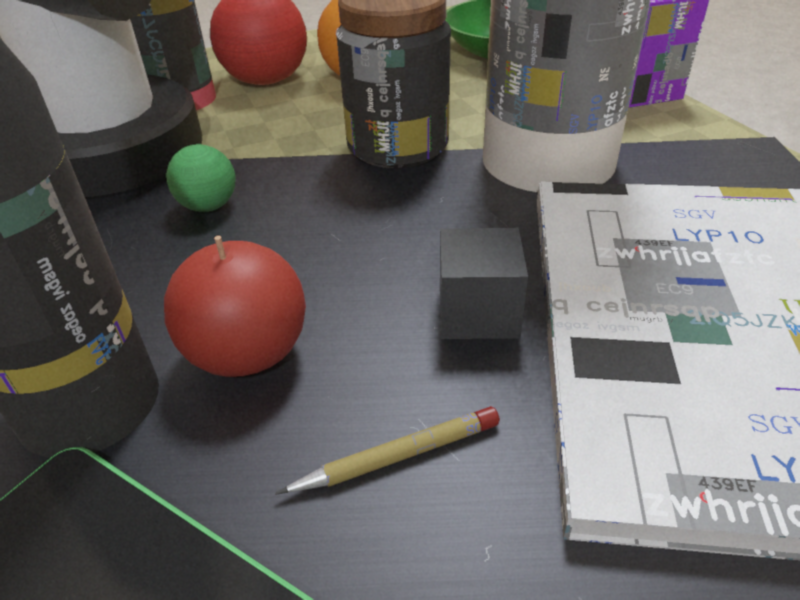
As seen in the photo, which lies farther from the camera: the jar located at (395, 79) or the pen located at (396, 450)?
The jar
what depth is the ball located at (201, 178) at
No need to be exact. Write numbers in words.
Fifteen inches
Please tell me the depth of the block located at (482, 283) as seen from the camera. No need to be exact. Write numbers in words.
Eleven inches
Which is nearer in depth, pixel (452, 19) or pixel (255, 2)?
Pixel (255, 2)
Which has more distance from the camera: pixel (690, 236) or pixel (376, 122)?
Pixel (376, 122)
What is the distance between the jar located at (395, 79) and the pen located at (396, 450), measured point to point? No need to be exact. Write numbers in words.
Nine inches
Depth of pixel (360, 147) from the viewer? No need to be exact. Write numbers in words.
Seventeen inches
